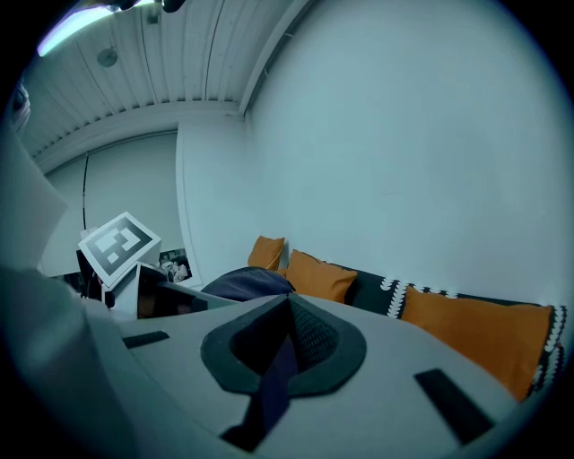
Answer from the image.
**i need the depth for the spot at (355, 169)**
57.8 centimeters

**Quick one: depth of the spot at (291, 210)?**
109.1 centimeters

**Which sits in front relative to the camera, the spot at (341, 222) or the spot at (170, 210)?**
the spot at (341, 222)

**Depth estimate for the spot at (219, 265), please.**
159.2 centimeters

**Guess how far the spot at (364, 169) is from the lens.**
54.0 centimeters

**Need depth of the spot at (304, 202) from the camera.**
94.2 centimeters

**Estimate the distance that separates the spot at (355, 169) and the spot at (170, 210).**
209.8 centimeters

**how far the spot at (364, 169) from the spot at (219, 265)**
178.2 centimeters

